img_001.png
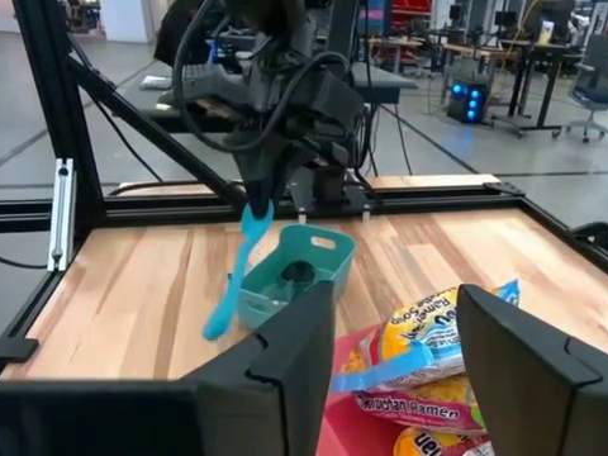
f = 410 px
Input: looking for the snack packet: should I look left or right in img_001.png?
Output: right
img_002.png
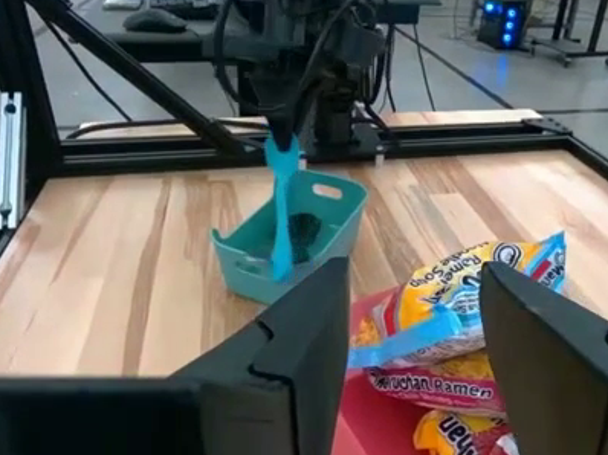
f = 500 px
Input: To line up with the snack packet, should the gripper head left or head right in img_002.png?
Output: right
